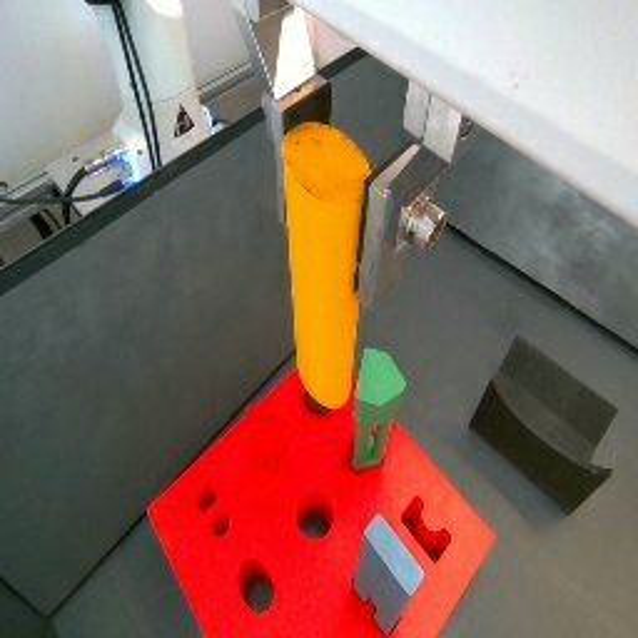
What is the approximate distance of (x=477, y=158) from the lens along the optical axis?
61.7 centimetres

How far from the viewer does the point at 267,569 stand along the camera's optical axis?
13.42 inches

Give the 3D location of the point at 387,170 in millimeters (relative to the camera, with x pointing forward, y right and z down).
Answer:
(115, 22, -33)

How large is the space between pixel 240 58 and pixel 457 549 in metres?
0.995

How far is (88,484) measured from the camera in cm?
38.0

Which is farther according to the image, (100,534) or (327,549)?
(100,534)

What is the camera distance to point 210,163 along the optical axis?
17.80 inches

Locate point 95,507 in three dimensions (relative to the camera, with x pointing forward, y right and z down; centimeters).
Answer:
(38.3, -21.3, 13.8)

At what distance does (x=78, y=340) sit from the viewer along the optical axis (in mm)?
376

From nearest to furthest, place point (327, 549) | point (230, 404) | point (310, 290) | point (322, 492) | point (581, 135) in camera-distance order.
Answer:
point (581, 135)
point (310, 290)
point (327, 549)
point (322, 492)
point (230, 404)

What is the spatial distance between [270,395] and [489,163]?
1.462 ft

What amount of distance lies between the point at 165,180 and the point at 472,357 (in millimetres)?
412

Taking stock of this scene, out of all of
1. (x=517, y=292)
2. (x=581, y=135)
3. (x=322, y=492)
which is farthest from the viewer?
(x=517, y=292)

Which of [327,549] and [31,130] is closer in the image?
[327,549]

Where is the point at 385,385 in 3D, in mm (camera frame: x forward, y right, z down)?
(314, 59, 38)

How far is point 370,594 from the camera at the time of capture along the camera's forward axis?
30.2 cm

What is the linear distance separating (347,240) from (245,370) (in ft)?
1.189

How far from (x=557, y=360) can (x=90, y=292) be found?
561 mm

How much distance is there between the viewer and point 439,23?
0.071 m

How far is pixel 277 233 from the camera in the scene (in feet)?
1.640

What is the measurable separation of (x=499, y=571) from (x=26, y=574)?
0.448m

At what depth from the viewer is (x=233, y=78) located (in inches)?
35.47

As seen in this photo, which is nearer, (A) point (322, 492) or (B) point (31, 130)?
(A) point (322, 492)
